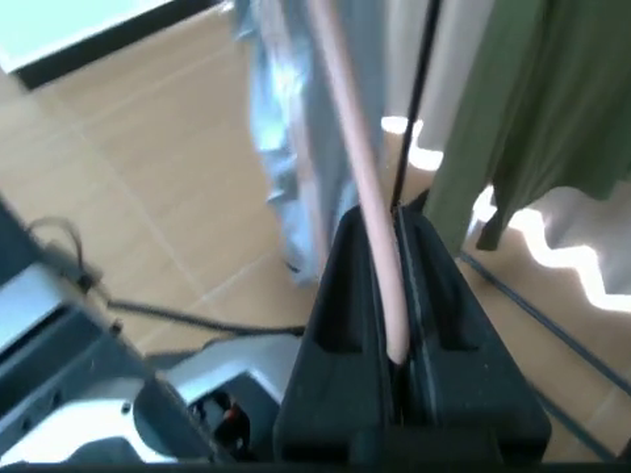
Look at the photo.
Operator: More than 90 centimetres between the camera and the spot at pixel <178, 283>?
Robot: Yes
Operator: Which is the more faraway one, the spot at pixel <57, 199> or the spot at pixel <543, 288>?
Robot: The spot at pixel <57, 199>
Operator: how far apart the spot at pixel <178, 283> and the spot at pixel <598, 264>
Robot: 107 centimetres
